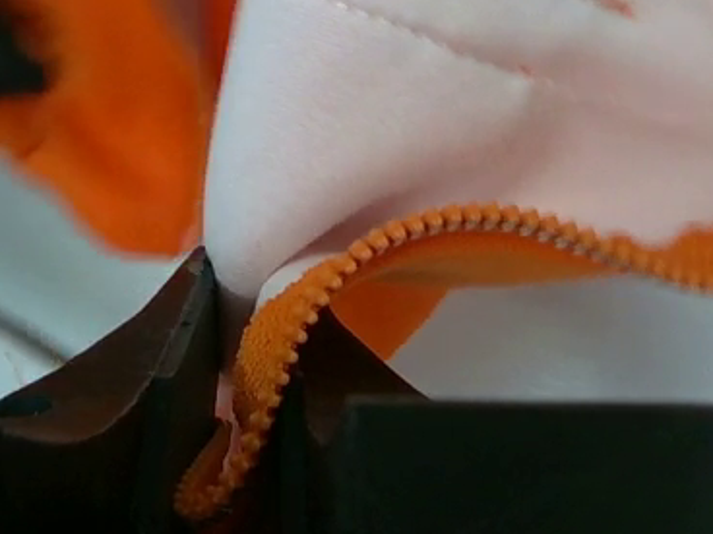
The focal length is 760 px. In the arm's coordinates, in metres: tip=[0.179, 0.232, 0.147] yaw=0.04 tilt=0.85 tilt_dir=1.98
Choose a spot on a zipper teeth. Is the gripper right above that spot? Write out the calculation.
Zipper teeth: pixel (210, 484)
Going straight down, the gripper lands at: (403, 189)
Gap right in the picture ≈ 0.020 m, after correcting for the viewing angle (in raw pixels, the point is left of the landing spot)
Gap up in the picture ≈ -0.014 m
Picture right, in the arm's axes = (cos(yaw), sin(yaw)) = (cos(0.04), sin(0.04)) = (0.999, 0.040)
Picture up, in the arm's axes = (-sin(yaw), cos(yaw)) = (-0.040, 0.999)
Move = gap right · picture right + gap up · picture up = 0.020 · (0.999, 0.040) + (-0.014) · (-0.040, 0.999) = (0.021, -0.013) m
Goal = tip + move = (0.179, 0.232) + (0.021, -0.013) = (0.200, 0.219) m
Distance to move = √(0.021² + (-0.013)²) = 0.025 m
Lined up (within 0.02 m)? 0.025 ≥ 0.02, so no
